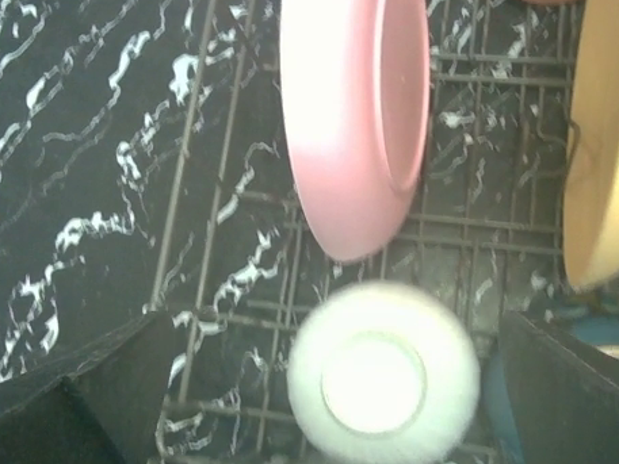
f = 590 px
the surface at (251, 294) camera depth: 410 mm
the surface at (608, 399) camera depth: 85 mm
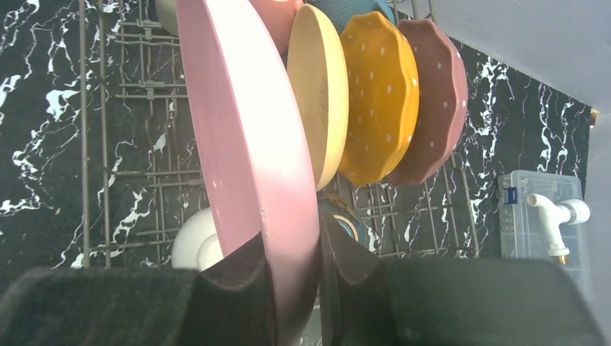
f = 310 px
the surface at (172, 68) camera depth: 409 mm
the surface at (141, 142) camera depth: 392 mm
